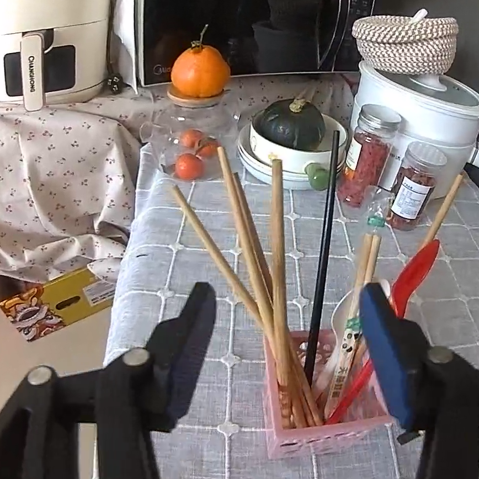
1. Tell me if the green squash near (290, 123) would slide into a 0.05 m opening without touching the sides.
No
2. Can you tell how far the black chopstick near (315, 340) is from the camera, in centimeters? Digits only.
21.5
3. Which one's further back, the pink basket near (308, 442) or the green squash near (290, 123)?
green squash
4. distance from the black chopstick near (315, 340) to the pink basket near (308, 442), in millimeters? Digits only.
77
